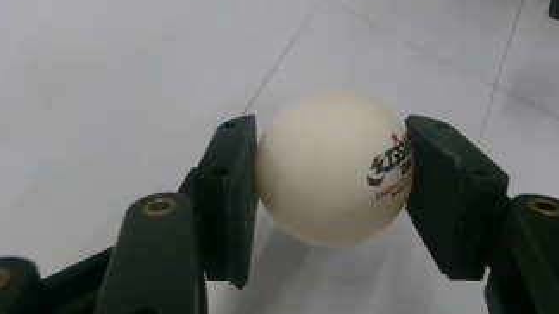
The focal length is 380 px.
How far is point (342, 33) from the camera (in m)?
0.17
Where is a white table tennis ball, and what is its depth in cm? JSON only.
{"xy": [333, 169], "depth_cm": 7.1}
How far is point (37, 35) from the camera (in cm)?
14.7
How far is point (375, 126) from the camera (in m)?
0.08
